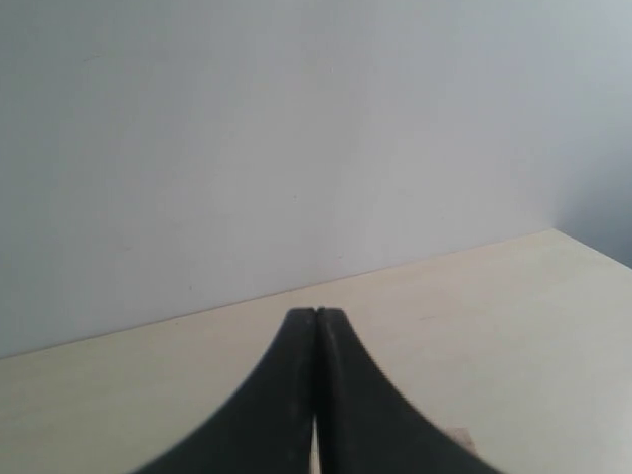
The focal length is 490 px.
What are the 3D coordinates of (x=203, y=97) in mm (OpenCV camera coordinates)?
(-130, -163, 570)

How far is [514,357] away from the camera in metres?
0.693

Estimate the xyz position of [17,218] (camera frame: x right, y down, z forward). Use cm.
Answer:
(-32.6, -2.0, 54.6)

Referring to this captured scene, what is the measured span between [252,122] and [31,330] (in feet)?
1.220

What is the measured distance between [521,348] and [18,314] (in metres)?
0.656

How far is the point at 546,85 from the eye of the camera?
2.710 ft

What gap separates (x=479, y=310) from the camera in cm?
78.4

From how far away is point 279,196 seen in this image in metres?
0.689

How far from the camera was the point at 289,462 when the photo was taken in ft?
0.202

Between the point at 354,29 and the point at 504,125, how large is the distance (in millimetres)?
349

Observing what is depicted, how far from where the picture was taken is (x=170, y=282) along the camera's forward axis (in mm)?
677

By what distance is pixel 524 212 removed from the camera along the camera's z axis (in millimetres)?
976

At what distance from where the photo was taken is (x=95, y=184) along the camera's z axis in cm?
56.5

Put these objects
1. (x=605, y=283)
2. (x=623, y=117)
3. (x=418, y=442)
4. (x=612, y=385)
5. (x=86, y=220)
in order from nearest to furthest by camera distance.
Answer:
(x=418, y=442), (x=86, y=220), (x=612, y=385), (x=605, y=283), (x=623, y=117)

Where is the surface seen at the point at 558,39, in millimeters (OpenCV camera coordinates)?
(386, -315, 786)

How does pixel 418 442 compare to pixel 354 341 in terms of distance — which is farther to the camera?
pixel 354 341

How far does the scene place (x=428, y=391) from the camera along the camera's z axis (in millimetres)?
625

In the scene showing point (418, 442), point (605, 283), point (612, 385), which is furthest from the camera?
point (605, 283)

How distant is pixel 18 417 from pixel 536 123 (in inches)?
34.09

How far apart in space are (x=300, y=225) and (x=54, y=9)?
0.404 metres

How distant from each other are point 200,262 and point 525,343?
1.554 feet

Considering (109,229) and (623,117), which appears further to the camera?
(623,117)

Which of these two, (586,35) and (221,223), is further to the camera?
(586,35)
